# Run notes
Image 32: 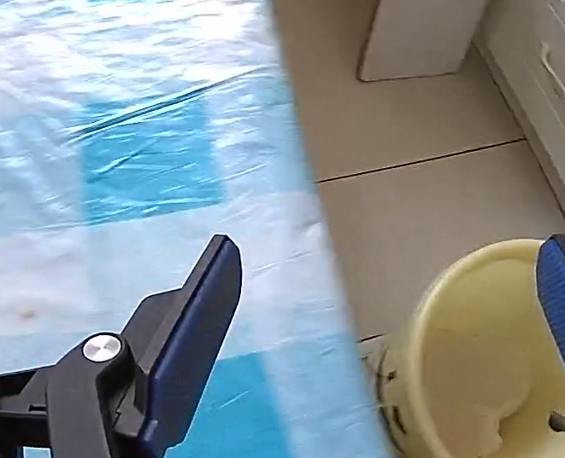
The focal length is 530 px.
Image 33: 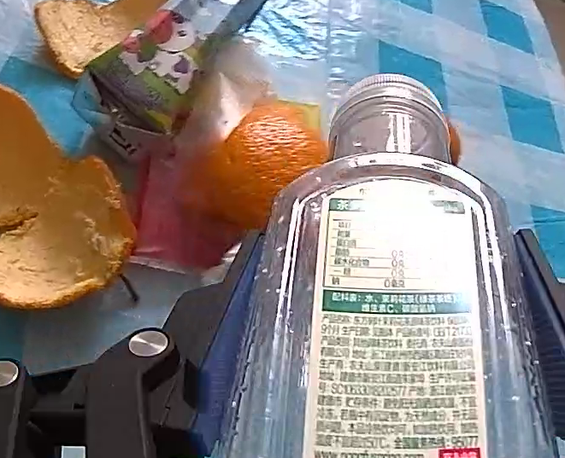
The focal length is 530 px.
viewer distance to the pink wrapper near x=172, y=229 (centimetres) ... 23.1
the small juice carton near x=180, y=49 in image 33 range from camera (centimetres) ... 21.5
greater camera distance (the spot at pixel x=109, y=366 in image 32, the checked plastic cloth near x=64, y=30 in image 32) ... checked plastic cloth near x=64, y=30 in image 32
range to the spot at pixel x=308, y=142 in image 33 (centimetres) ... 23.6
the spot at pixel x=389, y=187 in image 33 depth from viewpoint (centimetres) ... 10.6
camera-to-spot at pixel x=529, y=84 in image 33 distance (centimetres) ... 39.8
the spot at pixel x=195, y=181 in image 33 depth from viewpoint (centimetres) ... 22.9
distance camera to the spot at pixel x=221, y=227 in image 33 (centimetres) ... 22.9
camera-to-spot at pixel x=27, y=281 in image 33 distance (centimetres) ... 19.3
